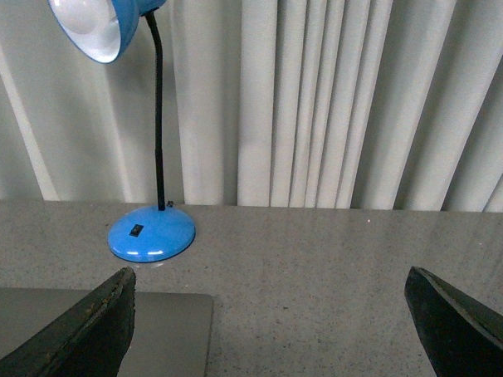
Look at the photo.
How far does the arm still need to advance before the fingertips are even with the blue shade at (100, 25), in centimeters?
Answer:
Roughly 33.5 centimeters ahead of the tips.
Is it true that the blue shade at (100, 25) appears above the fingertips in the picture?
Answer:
Yes.
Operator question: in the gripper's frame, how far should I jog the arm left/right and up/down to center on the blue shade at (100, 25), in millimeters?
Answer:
Move the gripper 160 millimeters left and 59 millimeters up.
